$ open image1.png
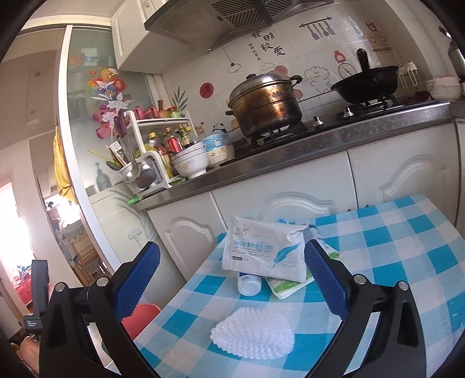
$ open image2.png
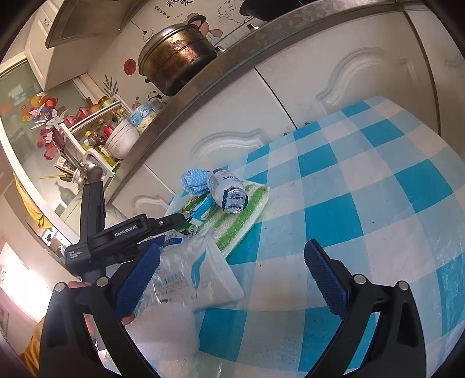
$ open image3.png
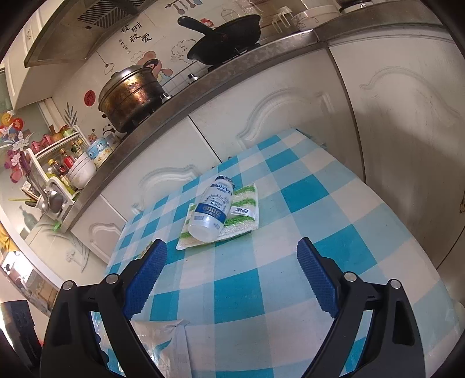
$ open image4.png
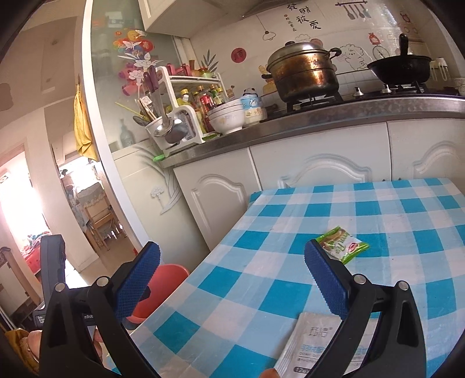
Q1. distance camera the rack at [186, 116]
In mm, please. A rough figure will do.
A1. 611 millimetres

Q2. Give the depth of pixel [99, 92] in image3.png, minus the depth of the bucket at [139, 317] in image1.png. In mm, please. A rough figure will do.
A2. 292 millimetres

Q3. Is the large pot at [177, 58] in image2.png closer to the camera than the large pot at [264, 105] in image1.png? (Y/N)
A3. Y

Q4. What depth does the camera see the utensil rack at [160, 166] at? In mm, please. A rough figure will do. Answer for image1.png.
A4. 618 millimetres

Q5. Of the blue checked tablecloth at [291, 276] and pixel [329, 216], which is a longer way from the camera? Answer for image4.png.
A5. Pixel [329, 216]

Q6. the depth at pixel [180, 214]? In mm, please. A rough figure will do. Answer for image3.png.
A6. 374 millimetres

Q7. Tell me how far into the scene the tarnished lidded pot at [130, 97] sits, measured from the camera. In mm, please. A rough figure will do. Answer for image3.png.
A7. 488 millimetres

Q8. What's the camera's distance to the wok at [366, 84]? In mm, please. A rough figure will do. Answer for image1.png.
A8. 372 millimetres

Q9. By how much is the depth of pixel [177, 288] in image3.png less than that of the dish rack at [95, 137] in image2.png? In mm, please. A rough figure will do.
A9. 378 millimetres

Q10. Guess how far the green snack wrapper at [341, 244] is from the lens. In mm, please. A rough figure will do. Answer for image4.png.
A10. 215 millimetres

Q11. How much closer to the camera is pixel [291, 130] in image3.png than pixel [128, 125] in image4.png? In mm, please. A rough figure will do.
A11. 283 millimetres

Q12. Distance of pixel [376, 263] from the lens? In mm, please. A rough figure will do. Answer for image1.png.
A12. 208 millimetres

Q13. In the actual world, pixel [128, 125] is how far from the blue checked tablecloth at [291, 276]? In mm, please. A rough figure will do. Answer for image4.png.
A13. 857 millimetres

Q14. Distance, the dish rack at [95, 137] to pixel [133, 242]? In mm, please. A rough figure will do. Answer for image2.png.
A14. 709 millimetres

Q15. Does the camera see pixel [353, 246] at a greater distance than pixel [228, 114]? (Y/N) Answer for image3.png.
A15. N

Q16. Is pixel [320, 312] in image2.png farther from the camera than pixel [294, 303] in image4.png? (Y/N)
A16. N

